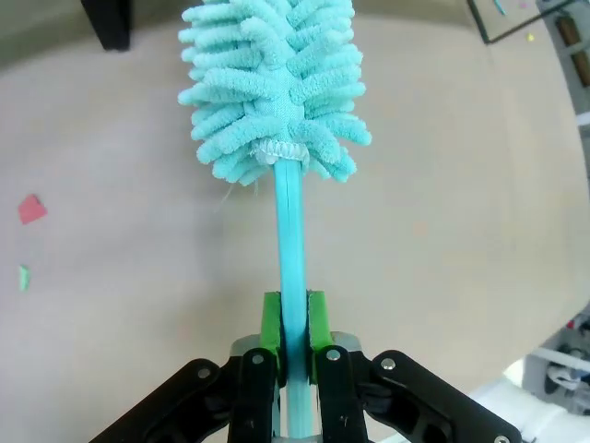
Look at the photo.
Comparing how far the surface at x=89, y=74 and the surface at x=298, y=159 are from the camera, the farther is the surface at x=89, y=74.
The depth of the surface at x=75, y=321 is twenty-one centimetres.
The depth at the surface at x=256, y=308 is twenty-five centimetres.
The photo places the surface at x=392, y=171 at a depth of twenty-eight centimetres.
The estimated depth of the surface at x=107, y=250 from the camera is twenty-two centimetres.
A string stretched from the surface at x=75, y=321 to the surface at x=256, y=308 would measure fourteen centimetres.
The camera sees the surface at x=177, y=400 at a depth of nine centimetres.
